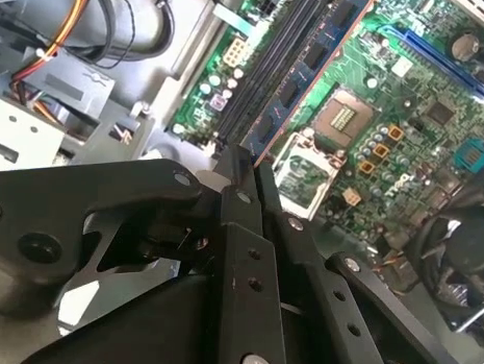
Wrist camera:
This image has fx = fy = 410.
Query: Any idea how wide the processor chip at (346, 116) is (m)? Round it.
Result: Around 0.04 m, I'd say.
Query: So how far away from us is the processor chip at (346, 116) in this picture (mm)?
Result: I'd estimate 341 mm.
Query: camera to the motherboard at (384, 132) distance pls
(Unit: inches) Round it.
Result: Around 13 in.
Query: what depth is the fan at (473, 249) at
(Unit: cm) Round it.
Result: Maybe 28 cm.
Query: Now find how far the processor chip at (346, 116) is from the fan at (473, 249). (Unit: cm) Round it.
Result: It comes to 14 cm.
